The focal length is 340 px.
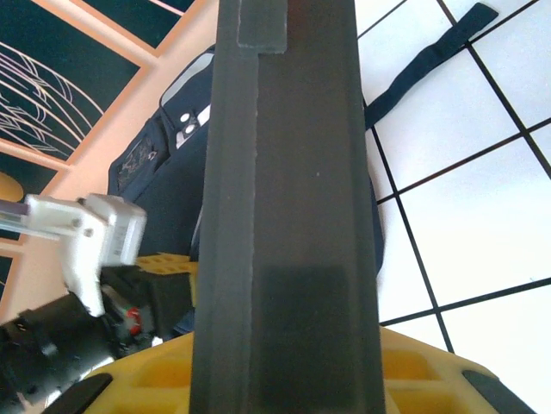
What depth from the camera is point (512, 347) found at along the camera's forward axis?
0.210m

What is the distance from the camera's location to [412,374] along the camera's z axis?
0.067m

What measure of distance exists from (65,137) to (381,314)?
0.650 m

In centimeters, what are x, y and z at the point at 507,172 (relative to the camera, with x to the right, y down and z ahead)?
(16.6, -2.8, 24.1)

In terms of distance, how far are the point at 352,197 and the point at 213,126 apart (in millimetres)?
26

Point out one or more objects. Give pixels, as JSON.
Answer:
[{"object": "bag", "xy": [164, 165]}]

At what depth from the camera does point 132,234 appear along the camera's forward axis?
0.765 ft

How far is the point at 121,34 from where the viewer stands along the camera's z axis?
0.485m

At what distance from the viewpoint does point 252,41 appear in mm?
59

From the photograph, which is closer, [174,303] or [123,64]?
[174,303]

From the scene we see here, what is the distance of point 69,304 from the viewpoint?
230mm

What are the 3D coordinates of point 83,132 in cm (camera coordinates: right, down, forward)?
(-36.3, -14.7, 63.7)

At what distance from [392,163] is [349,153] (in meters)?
0.272

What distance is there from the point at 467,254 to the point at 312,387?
0.238m

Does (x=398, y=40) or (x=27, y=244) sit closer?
(x=398, y=40)

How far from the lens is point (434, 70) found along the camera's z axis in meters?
0.305

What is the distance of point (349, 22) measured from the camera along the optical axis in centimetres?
6.1

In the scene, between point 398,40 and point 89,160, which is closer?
point 398,40
